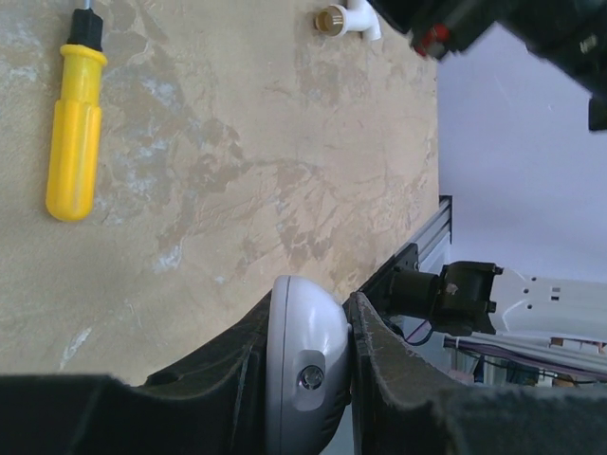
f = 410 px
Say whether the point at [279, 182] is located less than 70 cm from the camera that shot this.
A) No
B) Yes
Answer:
B)
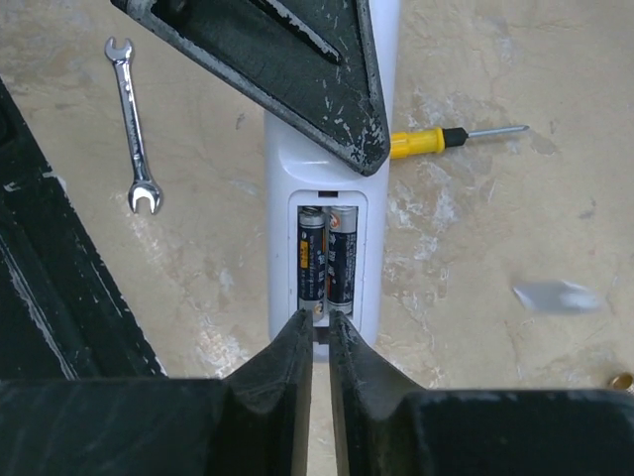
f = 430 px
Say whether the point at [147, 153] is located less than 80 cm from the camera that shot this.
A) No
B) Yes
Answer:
B)
